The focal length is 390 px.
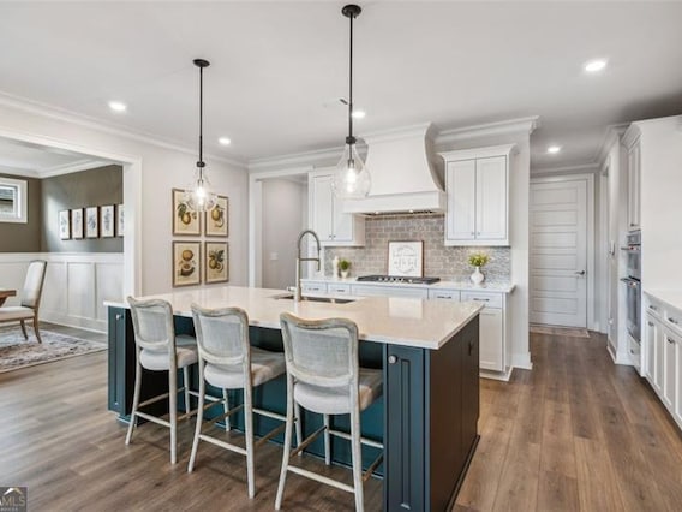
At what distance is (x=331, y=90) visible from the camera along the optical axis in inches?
134

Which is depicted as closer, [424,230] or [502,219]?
[502,219]

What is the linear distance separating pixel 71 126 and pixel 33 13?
76.9 inches

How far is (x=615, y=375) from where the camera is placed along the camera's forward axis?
13.1 ft

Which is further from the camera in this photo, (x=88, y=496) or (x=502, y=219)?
(x=502, y=219)

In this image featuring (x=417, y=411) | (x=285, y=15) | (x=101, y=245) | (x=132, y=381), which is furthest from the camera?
(x=101, y=245)

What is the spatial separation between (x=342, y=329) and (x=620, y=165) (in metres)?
4.41

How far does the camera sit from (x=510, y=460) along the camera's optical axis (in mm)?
2411

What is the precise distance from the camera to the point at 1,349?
480cm

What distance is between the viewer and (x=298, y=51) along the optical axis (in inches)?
107

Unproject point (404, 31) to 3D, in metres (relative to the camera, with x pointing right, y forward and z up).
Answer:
(0.40, 2.47, 1.41)

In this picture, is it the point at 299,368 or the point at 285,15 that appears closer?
the point at 299,368

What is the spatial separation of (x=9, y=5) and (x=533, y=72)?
3466 mm

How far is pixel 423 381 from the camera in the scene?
1728 mm

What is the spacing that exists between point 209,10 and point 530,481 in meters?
3.23

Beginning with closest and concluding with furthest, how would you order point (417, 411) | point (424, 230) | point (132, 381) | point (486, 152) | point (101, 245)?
point (417, 411) < point (132, 381) < point (486, 152) < point (424, 230) < point (101, 245)

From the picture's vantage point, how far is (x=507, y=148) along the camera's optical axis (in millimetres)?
4010

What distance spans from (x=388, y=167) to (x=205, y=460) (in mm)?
3337

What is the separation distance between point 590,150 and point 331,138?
11.6 feet

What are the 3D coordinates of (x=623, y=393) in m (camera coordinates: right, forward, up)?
(2.52, 3.52, -1.23)

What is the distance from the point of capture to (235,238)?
19.7 ft

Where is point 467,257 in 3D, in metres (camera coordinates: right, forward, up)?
(1.48, 4.59, -0.02)

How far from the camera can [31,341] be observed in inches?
204
